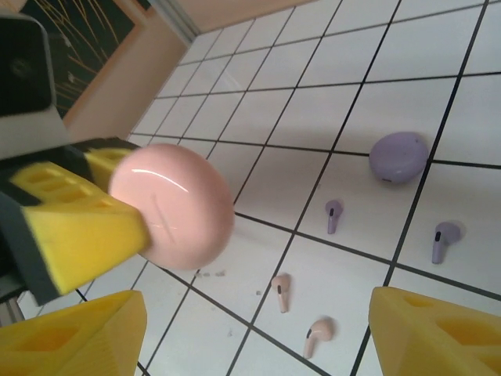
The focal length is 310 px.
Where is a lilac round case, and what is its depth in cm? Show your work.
Pixel: (399, 157)
Opposite edges: (398, 132), (398, 184)
Span in pixels = 184 − 132 = 52 px
Physical span ≈ 4.9 cm
Depth = focal length × physical span ÷ span in pixels = 310 × 4.9 ÷ 52 = 29.2 cm
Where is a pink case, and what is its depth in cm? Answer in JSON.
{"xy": [172, 206], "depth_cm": 10.1}
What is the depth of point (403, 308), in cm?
7.5
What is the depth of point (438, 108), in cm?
29.5
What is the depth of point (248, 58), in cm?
55.6
